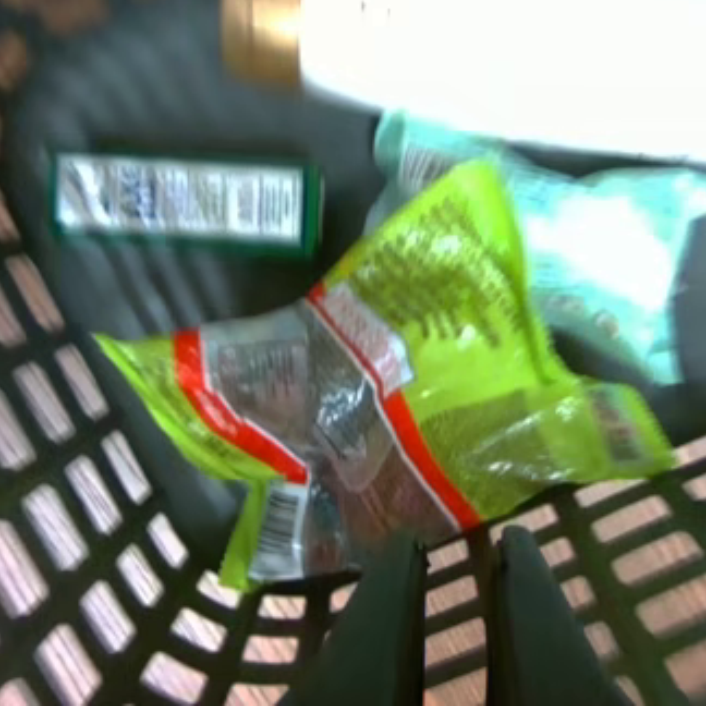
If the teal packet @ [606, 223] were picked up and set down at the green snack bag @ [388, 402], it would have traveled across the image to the left.
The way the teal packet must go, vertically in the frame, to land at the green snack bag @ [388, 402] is down.
